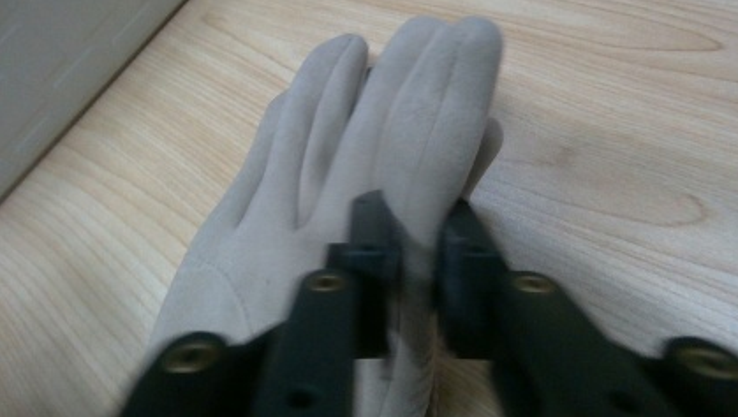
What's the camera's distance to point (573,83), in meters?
0.144
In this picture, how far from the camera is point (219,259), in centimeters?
14.7
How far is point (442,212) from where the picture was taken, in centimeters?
9.6
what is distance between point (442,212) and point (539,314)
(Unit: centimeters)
3.9
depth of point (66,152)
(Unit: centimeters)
21.1
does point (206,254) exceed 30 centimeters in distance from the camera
No
